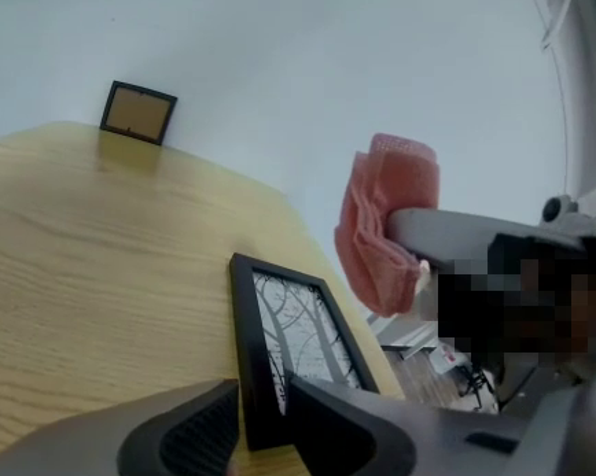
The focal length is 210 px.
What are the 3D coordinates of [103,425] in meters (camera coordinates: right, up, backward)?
(-0.057, -0.055, -0.029)

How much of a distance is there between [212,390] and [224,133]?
51.1cm

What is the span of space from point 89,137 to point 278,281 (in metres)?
0.435

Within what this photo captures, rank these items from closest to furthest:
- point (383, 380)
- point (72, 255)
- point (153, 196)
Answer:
point (72, 255)
point (383, 380)
point (153, 196)

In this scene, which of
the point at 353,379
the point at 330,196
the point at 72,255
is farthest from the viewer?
the point at 330,196

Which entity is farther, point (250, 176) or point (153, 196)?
point (250, 176)

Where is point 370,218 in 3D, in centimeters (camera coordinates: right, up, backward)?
(4.2, 1.2, -12.2)

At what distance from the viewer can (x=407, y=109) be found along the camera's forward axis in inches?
21.19

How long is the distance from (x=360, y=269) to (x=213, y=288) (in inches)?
4.35

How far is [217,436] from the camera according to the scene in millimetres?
59

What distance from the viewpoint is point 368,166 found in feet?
0.400

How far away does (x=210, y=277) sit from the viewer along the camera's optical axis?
0.524 feet

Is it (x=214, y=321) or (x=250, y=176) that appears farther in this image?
(x=250, y=176)

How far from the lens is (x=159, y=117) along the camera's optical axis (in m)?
0.368

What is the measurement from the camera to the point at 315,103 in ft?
1.565

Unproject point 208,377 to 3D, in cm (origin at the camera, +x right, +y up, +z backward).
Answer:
(-4.8, -7.8, -9.1)

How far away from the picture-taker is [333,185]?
0.607 m

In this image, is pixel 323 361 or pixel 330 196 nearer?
pixel 323 361

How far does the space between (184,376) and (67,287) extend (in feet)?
0.307

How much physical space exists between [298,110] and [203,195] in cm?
33.7

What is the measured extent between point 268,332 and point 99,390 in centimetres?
11.0

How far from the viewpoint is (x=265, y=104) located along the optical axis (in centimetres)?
44.8

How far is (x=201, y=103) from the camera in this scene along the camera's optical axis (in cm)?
39.9
